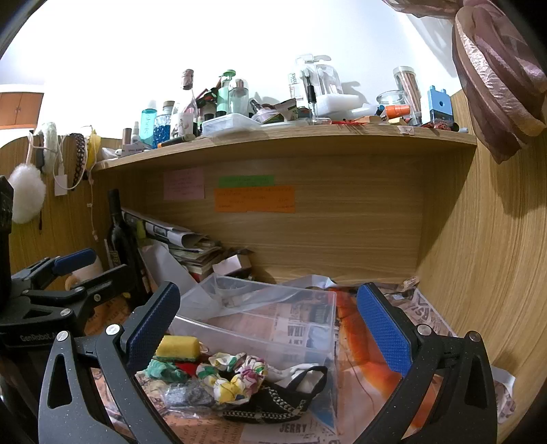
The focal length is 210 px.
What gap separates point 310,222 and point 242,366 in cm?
35.5

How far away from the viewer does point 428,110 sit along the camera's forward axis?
236 millimetres

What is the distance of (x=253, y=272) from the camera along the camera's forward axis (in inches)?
21.61

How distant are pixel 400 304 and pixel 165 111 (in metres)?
0.66

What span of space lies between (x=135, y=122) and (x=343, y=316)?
64.5cm

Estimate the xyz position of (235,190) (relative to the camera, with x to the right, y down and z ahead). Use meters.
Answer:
(-0.083, -0.089, 0.516)

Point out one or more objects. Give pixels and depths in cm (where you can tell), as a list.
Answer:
- clear plastic bin (301,345)
- silver scourer (186,394): 17.0 cm
- floral scrunchie (236,375): 18.1 cm
- yellow sponge (178,346): 23.2 cm
- black trimmed pouch (273,402): 15.7 cm

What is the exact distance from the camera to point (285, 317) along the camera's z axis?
40.2cm

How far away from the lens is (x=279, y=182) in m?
0.48

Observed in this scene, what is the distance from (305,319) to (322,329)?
1.85 inches

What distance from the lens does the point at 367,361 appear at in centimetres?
25.7

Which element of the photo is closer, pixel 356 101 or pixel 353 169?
pixel 356 101

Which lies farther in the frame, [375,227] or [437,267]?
[375,227]

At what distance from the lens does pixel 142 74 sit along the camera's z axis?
20.46 inches

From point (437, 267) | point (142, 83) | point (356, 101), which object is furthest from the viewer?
point (142, 83)

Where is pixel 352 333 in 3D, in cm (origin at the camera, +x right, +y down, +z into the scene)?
(15.6, 20.0, 33.4)

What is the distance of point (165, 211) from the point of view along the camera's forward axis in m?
0.58

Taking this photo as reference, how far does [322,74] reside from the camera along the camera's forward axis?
1.189 ft
